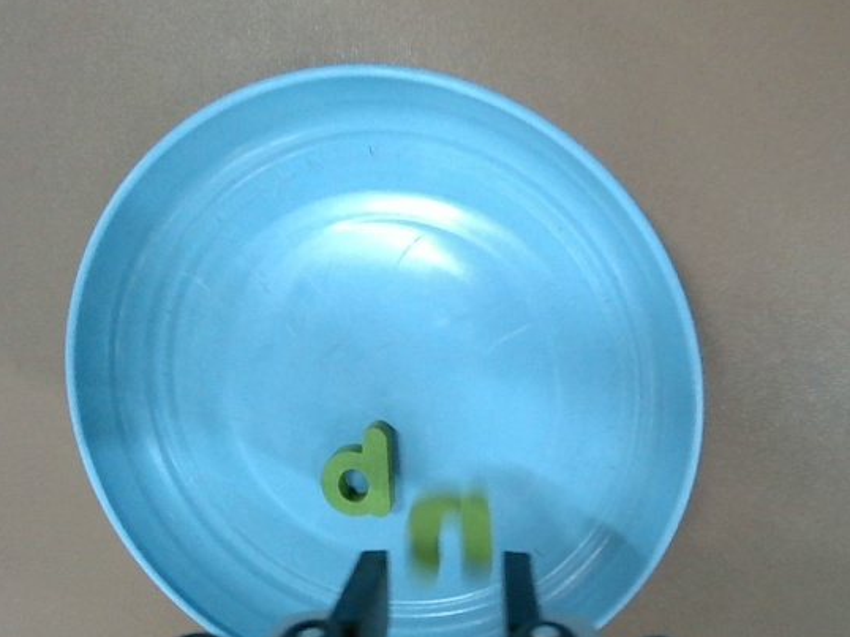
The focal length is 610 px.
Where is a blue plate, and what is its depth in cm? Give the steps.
Position in the image: (286, 277)
Edges: (77, 272), (692, 481)
Size in pixels = √((692 − 77)² + (481 − 272)²) = 650 px
Real size ≈ 19.5 cm
Depth = focal length × real size / size in pixels = 610 × 19.5 / 650 = 18.3 cm
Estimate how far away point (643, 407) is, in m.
0.189
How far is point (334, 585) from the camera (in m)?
0.222
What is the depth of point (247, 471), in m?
0.219
